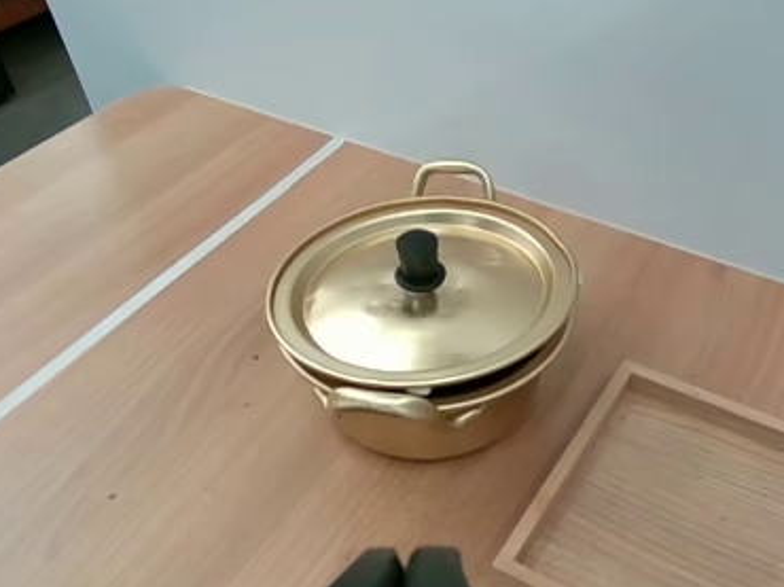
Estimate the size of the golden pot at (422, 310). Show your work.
True size ≈ 16.5 cm
Edge pixels: (358, 212), (517, 424)
Size in the image = √((517 − 358)² + (424 − 212)²) = 265 px
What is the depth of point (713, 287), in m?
0.573
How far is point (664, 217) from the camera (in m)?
0.591
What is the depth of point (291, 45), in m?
0.660
